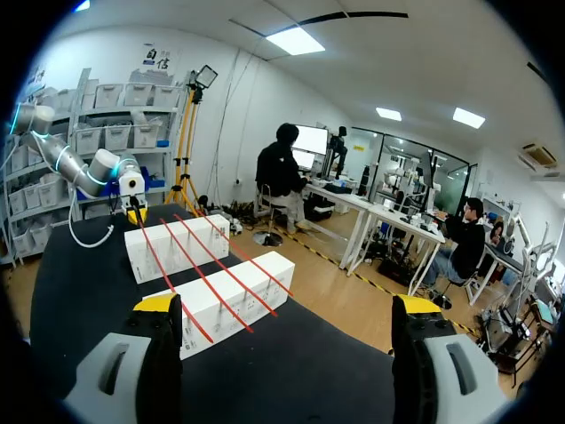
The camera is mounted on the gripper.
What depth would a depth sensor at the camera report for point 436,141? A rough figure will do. About 369 centimetres.
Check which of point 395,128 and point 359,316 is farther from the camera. Point 395,128 is the farther one.
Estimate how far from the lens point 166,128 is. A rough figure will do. The depth is 175 centimetres.
